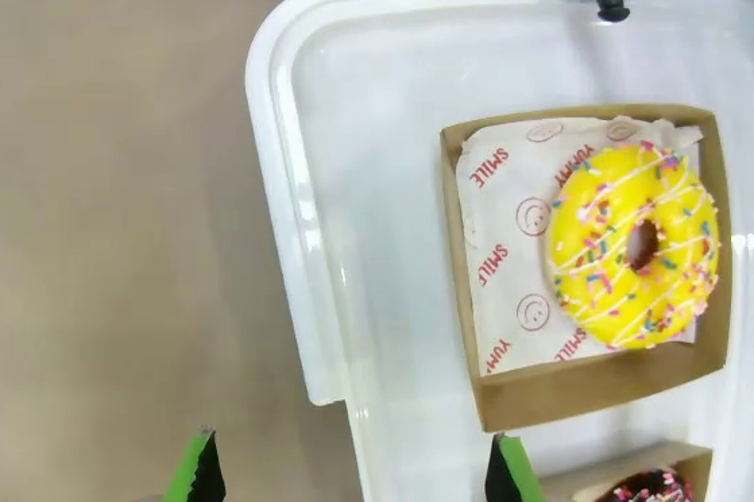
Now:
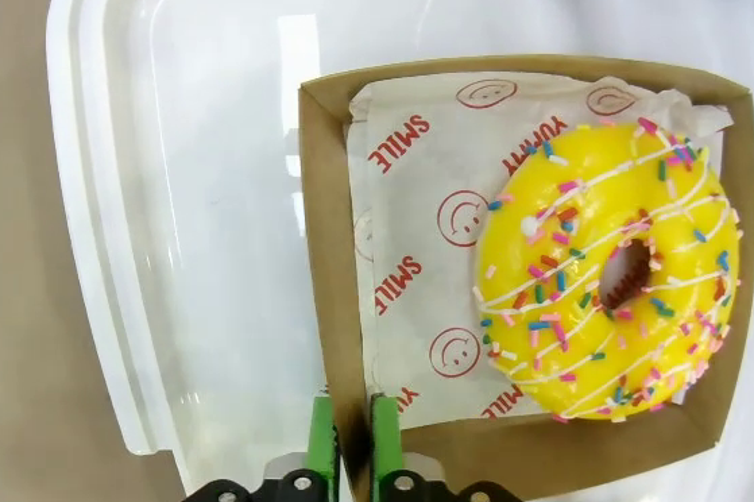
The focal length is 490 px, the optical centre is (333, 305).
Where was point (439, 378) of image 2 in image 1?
[524, 332]
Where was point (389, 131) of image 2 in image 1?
[483, 159]
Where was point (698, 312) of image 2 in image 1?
[693, 264]
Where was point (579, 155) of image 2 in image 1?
[606, 167]
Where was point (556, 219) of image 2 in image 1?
[596, 208]
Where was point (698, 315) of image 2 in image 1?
[693, 265]
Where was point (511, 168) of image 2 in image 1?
[560, 180]
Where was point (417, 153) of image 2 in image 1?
[501, 173]
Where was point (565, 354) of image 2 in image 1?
[611, 296]
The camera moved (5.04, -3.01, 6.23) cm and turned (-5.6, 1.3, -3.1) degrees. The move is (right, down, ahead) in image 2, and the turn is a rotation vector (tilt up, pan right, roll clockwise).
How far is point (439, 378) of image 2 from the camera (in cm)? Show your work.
Match in image 1: (524, 332)
Lens distortion: too large to triangulate
Estimated depth ≈ 16.6 cm
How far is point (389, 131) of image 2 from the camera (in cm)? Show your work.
Match in image 1: (483, 159)
Lens distortion: too large to triangulate
Estimated depth ≈ 14.0 cm
